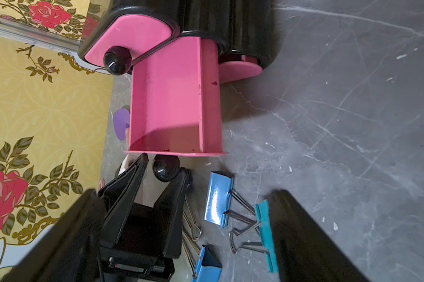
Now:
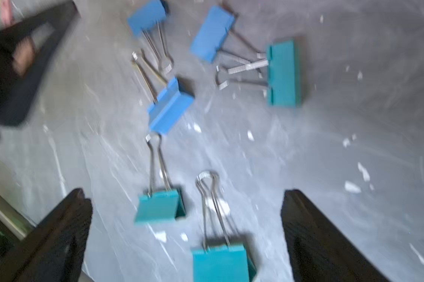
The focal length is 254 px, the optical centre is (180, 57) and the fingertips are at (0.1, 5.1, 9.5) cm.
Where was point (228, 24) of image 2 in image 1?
[228, 186]
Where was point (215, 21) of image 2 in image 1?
[217, 187]
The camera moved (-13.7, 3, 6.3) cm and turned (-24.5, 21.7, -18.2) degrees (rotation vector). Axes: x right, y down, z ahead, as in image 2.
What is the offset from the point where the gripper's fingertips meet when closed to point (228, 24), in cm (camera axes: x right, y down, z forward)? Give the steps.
In image 1: (228, 186)
Lens distortion: small
Corrected for the turn = (228, 186) rotated by (24.5, -21.7, 18.2) degrees = (108, 62)
Parallax in x = 108 - 228 = -120 px
Pixels from centre = 108 - 180 = -72 px
Depth = (focal length × move right - pixels from centre × move ahead) / parallax = (254 × (-13.7) - (-72) × 6.3) / (-120) = (-3479.8 - (-453.6)) / (-120) = -3026.2 / (-120) = 25.2 cm
Right of the camera ≈ 4.7 cm
Down from the camera ≈ -3.1 cm
Offset = (right, down, depth) - fingertips = (4.7, -3.1, 25.2) - (0.1, 5.1, 9.5) = (4.6, -8.2, 15.7) cm
Between the fingers? no
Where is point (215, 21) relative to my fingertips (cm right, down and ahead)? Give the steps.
In image 1: (217, 187)
Lens distortion: small
Corrected for the turn = (217, 187) rotated by (24.5, -21.7, 18.2) degrees = (98, 61)
Parallax in x = 98 - 215 = -117 px
Pixels from centre = 98 - 180 = -82 px
Depth = (focal length × move right - pixels from centre × move ahead) / parallax = (254 × (-13.7) - (-82) × 6.3) / (-117) = (-3479.8 - (-516.6)) / (-117) = -2963.2 / (-117) = 25.3 cm
Right of the camera ≈ 3.5 cm
Down from the camera ≈ -3.4 cm
Offset = (right, down, depth) - fingertips = (3.5, -3.4, 25.3) - (0.1, 5.1, 9.5) = (3.4, -8.5, 15.8) cm
Between the fingers? no
